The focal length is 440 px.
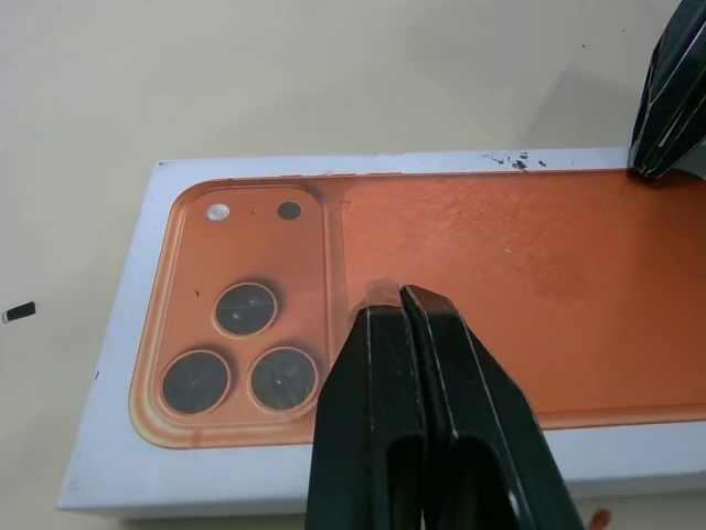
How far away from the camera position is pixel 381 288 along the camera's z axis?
109 millimetres

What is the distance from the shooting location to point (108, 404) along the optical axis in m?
0.09

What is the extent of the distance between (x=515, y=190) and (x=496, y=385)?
7.8 centimetres

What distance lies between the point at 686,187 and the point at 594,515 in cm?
9.5

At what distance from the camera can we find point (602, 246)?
0.11m

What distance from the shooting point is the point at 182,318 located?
0.352 ft

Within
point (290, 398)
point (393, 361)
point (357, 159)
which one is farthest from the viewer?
point (357, 159)

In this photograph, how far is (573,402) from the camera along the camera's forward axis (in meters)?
0.09

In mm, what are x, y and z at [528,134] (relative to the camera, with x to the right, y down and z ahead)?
(74, -56, 180)

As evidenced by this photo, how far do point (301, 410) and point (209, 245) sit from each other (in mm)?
54

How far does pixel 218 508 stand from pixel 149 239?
0.07m

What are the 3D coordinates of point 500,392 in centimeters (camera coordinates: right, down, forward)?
(2.2, 1.8, 6.3)

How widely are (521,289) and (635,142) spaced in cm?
6.4

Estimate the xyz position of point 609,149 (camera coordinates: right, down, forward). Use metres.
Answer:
(0.082, -0.037, 0.136)

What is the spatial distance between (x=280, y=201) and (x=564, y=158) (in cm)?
8.8

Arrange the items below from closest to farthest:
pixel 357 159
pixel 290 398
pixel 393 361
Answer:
pixel 393 361, pixel 290 398, pixel 357 159

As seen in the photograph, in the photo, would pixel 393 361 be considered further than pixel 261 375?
No

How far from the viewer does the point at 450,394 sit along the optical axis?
2.41 inches

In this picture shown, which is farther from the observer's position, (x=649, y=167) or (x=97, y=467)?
(x=649, y=167)

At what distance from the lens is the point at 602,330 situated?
0.331ft

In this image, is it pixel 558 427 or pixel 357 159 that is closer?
pixel 558 427

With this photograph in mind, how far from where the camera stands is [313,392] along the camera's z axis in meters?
0.10

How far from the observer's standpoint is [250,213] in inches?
4.92
